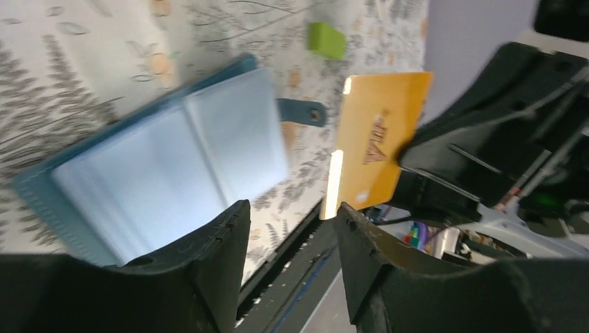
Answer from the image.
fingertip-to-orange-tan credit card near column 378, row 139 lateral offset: right 2 inches
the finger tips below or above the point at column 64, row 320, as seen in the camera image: above
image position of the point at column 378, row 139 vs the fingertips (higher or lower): higher
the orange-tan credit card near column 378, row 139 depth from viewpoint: 6 inches
